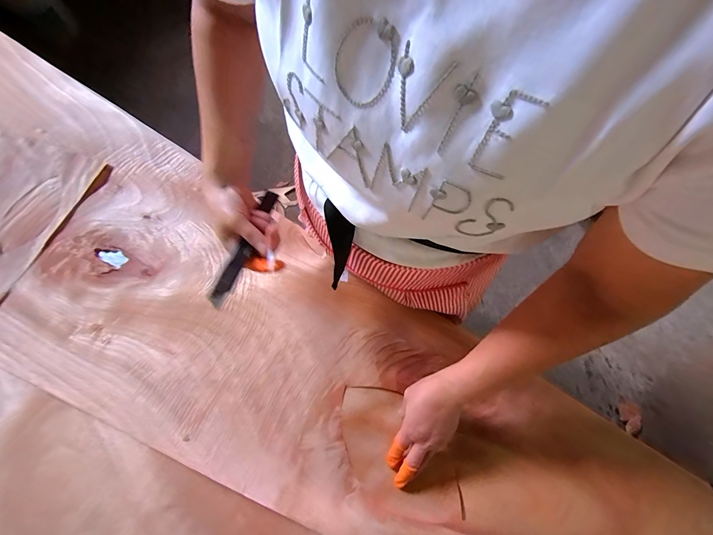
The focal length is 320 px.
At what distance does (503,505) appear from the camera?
1.436ft

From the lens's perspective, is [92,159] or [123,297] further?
[92,159]

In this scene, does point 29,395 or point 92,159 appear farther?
point 92,159

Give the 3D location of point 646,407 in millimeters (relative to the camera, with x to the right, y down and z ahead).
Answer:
(991, 479, 1109)

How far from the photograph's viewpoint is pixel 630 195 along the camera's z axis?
0.636ft

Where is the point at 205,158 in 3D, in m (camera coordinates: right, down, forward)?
(-0.185, -0.133, 0.398)

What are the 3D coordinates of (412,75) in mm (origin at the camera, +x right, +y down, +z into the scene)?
(30, -104, 175)

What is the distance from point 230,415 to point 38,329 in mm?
353

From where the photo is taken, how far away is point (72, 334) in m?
0.520

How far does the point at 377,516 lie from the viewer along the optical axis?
0.423 meters

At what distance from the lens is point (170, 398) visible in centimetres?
48.3

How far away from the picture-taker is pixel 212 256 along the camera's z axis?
0.574 meters

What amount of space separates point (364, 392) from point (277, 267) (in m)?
0.241

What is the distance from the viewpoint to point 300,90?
0.738 ft

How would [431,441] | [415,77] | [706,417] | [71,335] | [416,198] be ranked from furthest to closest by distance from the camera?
[706,417]
[71,335]
[431,441]
[416,198]
[415,77]

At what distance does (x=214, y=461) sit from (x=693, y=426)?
1.774 m

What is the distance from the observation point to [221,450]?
1.480ft

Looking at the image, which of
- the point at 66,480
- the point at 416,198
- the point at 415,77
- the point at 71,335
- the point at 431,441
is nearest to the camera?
the point at 415,77

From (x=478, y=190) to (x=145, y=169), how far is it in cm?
67.6

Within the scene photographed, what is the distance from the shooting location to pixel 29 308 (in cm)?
53.9

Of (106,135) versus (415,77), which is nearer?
(415,77)

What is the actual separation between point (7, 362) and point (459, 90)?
740 mm

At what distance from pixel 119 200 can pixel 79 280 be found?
0.163m
